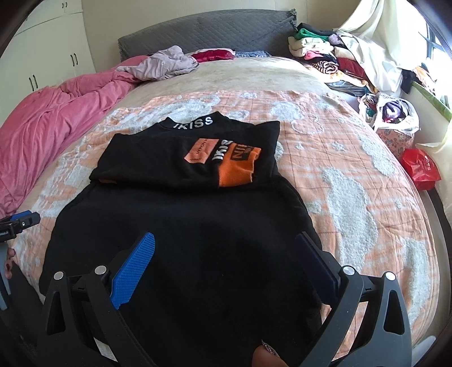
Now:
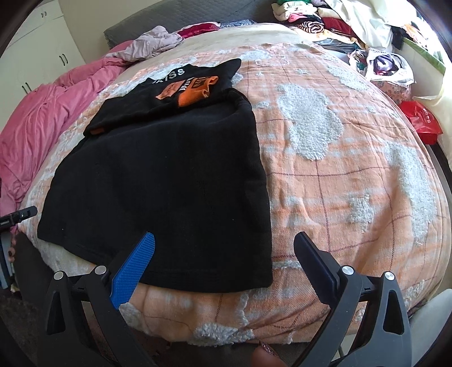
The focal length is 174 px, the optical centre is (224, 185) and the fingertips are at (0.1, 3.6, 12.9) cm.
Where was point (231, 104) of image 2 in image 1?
[282, 201]
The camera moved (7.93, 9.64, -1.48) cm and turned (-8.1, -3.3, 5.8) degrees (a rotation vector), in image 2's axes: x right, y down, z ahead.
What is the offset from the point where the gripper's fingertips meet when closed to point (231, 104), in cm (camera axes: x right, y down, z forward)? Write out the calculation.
Match in image 1: (282, 201)
Lens distortion: too large to triangulate
Estimated depth ≈ 22.5 cm
Right of the camera ≈ 1.0 cm
Down from the camera ≈ -11.3 cm
Offset = (right, down, depth) - fingertips = (1.0, -11.3, 22.5) - (0.1, 3.6, 12.9) = (0.9, -14.9, 9.6) cm
If I closed now, would that point be between the fingertips? no
